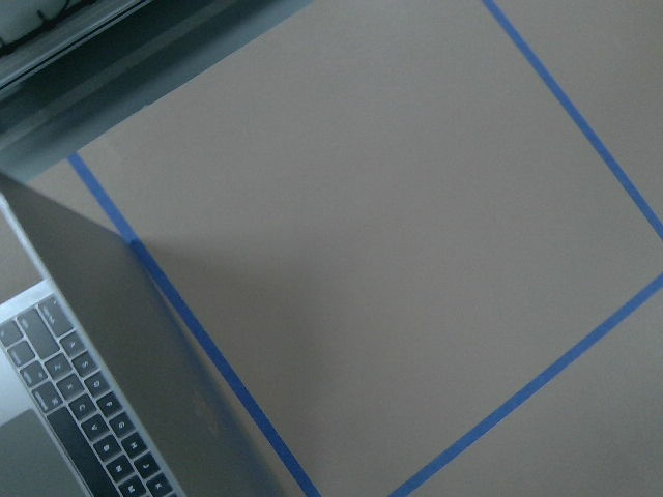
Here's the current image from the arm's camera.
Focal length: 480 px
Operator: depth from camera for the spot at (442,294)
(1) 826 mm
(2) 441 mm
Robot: (2)
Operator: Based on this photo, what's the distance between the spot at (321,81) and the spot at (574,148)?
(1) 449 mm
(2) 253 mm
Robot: (2)
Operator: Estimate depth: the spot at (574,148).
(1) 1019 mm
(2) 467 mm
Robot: (2)
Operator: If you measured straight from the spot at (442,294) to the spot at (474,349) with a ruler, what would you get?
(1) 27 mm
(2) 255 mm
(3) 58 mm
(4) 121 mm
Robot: (3)
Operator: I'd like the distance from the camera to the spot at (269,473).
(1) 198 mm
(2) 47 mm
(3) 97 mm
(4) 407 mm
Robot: (4)
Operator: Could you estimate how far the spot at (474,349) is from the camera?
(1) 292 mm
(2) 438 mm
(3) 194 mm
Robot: (2)
